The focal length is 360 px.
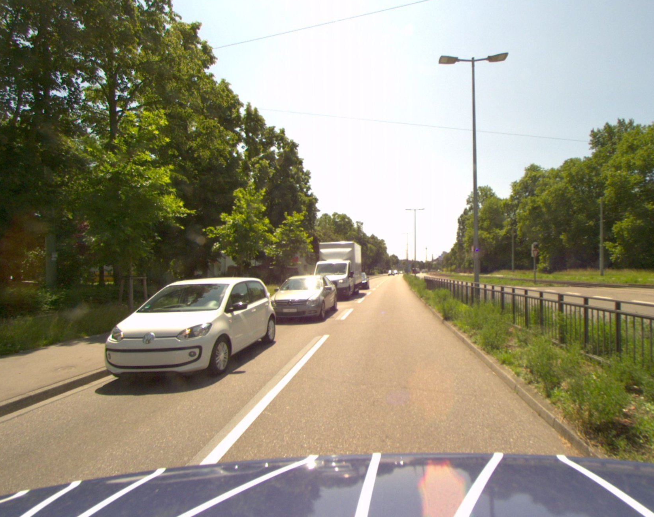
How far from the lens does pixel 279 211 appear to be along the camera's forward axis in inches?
1543

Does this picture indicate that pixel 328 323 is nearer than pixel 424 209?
Yes

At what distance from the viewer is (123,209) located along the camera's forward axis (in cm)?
1194

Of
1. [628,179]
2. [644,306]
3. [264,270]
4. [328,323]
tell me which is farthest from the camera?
[628,179]

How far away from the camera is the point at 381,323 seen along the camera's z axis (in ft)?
36.0

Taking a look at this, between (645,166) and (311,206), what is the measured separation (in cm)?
5029

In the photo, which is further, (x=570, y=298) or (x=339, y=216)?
(x=339, y=216)

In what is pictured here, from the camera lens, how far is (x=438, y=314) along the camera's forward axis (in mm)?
11161

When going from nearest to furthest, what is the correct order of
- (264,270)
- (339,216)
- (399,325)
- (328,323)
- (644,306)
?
(399,325), (328,323), (644,306), (264,270), (339,216)

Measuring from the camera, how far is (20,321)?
9.51 m

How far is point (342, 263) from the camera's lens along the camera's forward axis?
65.8ft

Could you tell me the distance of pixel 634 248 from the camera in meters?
48.4

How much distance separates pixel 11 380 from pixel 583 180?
76996 mm

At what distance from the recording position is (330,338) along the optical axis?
28.9ft

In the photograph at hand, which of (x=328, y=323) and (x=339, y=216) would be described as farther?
(x=339, y=216)

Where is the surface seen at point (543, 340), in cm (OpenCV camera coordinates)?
(406, 152, 613)

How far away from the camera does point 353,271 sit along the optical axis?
70.3ft

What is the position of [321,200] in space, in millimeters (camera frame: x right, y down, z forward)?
(-351, -6825, 43912)

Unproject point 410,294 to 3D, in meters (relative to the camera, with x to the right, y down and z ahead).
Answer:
(5.55, 2.34, 22.62)

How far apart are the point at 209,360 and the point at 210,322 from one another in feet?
2.04

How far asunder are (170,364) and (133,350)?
1.98 ft

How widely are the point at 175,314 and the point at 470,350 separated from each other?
5688 millimetres

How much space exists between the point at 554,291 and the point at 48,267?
2681 centimetres
